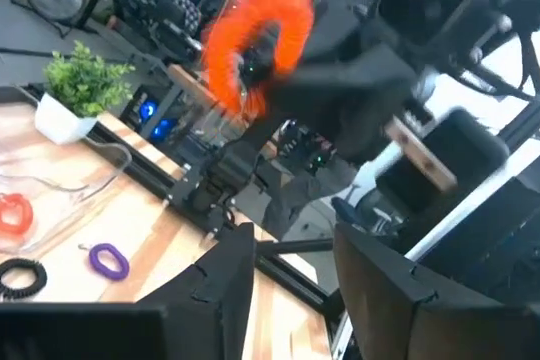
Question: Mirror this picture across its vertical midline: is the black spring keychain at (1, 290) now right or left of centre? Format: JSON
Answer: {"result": "right"}

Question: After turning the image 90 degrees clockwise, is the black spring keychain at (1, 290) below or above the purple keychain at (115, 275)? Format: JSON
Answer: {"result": "above"}

